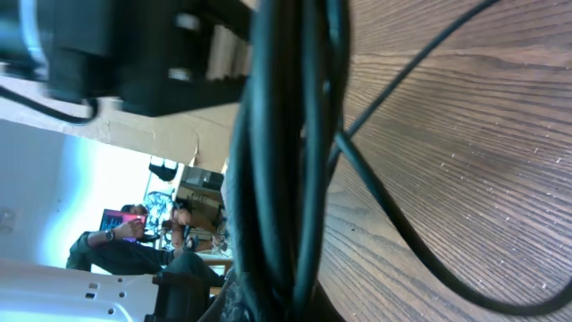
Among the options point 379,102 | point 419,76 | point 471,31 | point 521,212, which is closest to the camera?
point 521,212

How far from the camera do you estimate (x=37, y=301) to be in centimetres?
27.5

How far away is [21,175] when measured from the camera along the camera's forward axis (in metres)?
3.23

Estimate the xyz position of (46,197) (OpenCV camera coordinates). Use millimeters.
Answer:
(-2772, 442, 3351)

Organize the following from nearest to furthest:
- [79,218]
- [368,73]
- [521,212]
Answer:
[521,212], [368,73], [79,218]

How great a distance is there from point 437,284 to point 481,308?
0.03 meters

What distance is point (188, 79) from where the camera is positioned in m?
0.12

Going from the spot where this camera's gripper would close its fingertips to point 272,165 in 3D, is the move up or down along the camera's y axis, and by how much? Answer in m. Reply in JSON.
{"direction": "up", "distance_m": 0.034}

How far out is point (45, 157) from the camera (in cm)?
325.0

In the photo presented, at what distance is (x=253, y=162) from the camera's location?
69mm

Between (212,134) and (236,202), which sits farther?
(212,134)

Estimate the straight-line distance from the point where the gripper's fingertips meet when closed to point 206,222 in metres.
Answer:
3.62

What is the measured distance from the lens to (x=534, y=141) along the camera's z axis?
17.6 cm

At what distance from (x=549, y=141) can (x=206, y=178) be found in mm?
3648

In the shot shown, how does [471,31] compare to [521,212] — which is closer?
[521,212]

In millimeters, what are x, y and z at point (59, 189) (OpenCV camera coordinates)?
(-2629, 350, 3370)

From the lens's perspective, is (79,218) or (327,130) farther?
(79,218)

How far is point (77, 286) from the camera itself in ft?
0.97

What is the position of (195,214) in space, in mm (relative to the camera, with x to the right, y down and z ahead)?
(-1087, 674, 3564)

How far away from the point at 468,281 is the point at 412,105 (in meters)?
0.16

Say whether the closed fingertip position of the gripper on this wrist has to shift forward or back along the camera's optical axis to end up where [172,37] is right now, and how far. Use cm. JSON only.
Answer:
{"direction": "forward", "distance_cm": 2.1}

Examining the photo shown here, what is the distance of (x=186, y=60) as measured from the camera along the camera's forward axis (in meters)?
0.12

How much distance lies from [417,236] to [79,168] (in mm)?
4024

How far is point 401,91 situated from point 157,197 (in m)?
3.70

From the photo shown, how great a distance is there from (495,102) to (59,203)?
429.3 centimetres

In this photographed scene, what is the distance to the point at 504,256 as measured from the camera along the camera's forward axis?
17.5 centimetres

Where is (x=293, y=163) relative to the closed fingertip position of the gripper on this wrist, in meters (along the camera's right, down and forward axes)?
(0.003, -0.034, -0.024)
